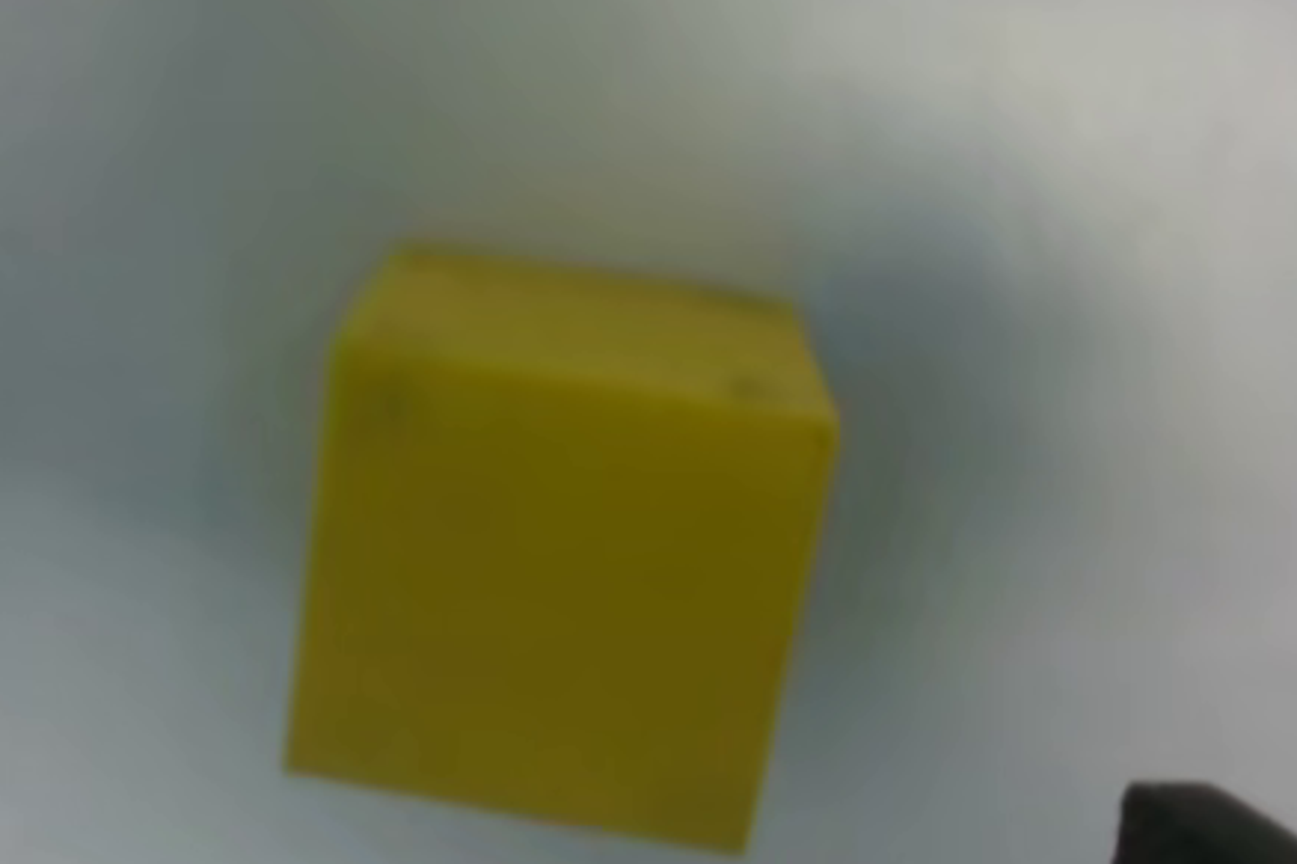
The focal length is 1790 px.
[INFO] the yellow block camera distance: 6.0 inches
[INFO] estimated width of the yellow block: 1.7 inches
